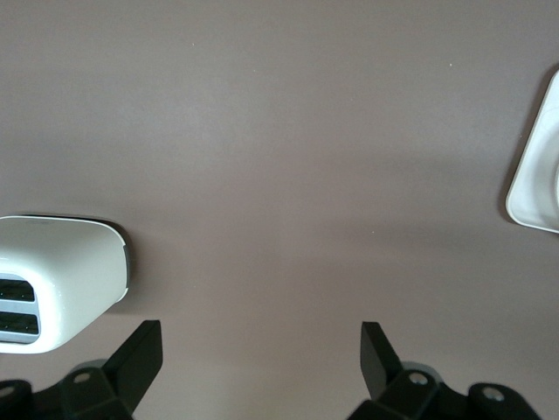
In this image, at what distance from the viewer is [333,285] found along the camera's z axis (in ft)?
1.700

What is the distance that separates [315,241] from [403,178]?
155 mm

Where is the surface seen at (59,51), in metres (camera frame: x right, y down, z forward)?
(-0.313, -0.228, 0.472)

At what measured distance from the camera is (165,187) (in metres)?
0.504

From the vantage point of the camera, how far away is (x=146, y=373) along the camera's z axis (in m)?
0.137

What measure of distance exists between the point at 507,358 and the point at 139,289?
59.0cm

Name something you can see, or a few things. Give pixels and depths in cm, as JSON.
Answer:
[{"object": "white slotted appliance", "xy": [52, 293], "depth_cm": 37.7}, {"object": "tray", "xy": [537, 183], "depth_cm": 45.8}]

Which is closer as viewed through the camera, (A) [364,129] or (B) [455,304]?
(A) [364,129]

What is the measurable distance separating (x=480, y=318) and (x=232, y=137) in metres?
0.460

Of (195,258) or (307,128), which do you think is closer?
(307,128)

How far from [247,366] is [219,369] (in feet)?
0.160

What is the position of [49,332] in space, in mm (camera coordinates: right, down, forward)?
(-271, 137, 390)

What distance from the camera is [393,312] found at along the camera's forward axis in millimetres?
520

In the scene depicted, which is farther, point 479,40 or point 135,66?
point 135,66

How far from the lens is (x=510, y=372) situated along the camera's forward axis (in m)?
0.526

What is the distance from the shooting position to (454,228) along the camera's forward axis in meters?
0.485

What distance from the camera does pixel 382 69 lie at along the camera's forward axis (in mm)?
447

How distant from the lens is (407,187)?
478mm
